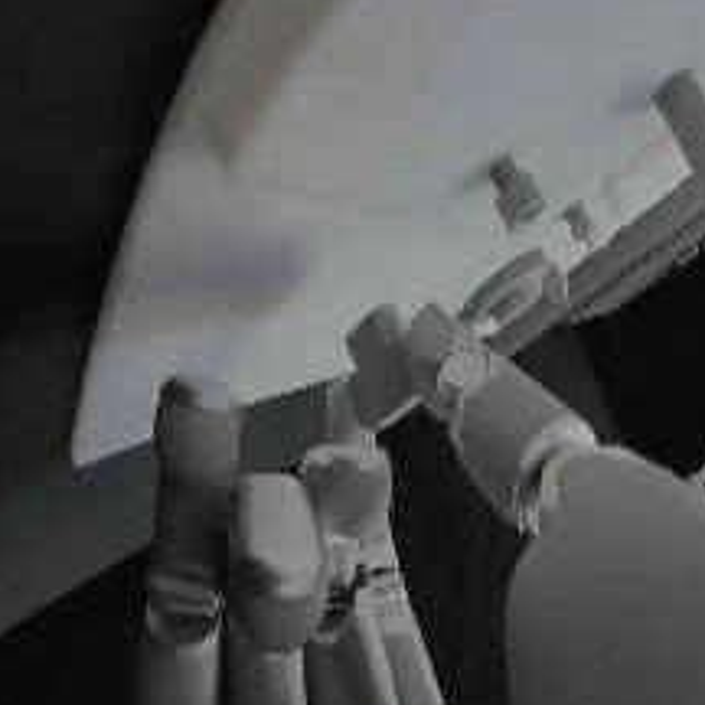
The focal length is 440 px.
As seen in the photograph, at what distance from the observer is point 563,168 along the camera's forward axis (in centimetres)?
14.0

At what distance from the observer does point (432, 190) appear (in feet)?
0.362

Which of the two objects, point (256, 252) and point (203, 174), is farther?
point (256, 252)

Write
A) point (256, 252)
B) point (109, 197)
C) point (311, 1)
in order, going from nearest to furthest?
point (311, 1) → point (109, 197) → point (256, 252)

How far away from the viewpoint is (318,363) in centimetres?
21.8

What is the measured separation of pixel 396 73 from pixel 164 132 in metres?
0.041

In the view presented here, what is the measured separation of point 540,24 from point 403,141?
3.2 centimetres

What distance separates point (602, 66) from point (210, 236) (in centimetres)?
9.9

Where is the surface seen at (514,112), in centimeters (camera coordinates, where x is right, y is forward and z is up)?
(3.5, 9.7, 4.7)

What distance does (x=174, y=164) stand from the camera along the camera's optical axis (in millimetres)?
80

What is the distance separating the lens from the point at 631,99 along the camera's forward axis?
116 millimetres

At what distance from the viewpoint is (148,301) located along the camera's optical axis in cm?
10.6

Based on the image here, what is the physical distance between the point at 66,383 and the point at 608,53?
15.6cm

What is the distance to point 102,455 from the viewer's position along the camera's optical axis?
148 millimetres

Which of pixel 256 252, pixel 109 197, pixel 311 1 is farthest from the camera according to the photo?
pixel 256 252

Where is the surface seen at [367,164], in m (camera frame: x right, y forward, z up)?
(0.002, 0.088, 0.030)

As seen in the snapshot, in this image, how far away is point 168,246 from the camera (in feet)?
0.312

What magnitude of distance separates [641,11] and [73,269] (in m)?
0.132

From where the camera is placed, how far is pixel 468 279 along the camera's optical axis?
0.241 meters

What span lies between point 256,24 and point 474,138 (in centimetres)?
5.7

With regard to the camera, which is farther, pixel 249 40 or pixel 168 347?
pixel 168 347

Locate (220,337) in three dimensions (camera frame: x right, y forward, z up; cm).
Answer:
(-4.2, 14.1, 0.5)

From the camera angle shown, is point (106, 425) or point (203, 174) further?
point (106, 425)
